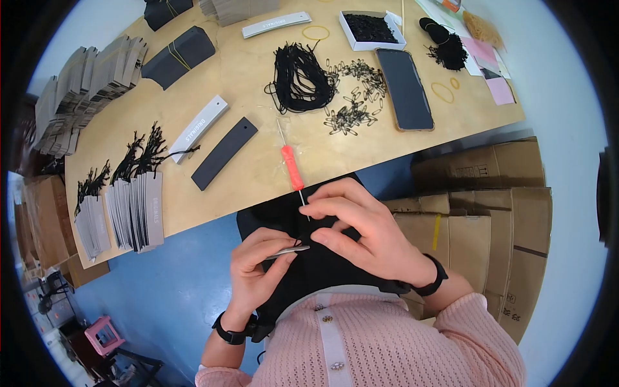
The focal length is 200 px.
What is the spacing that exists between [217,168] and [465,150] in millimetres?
916

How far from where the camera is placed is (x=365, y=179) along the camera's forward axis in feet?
3.49

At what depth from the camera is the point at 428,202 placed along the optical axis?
71.6 centimetres

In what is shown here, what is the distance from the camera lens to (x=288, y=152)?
0.902 feet

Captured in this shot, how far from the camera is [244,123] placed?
10.63 inches

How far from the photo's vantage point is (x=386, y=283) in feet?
0.86

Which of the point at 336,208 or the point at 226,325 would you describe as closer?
the point at 336,208

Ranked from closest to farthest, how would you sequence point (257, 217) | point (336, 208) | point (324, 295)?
point (336, 208)
point (324, 295)
point (257, 217)

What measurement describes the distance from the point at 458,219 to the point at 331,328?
25.46 inches

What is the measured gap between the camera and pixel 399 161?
1013 millimetres

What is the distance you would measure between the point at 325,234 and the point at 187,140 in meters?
0.26

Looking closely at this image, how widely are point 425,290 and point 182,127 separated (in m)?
0.47

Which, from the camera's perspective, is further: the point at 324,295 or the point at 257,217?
the point at 257,217

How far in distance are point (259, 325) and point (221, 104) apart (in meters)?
0.36

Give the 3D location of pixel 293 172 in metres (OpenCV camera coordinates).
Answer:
(-0.024, -0.035, 0.276)

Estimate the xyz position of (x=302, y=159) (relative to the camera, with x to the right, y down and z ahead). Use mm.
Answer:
(-12, -54, 279)

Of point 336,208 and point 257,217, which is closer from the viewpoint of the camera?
point 336,208

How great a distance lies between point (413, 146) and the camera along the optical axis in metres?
0.28

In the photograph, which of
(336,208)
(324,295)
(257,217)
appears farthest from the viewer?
(257,217)

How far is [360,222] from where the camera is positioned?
0.19 m

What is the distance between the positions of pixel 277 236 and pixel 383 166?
92.2cm

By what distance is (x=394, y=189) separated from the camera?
1.07 metres

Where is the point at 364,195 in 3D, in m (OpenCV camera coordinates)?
(0.056, -0.003, 0.203)
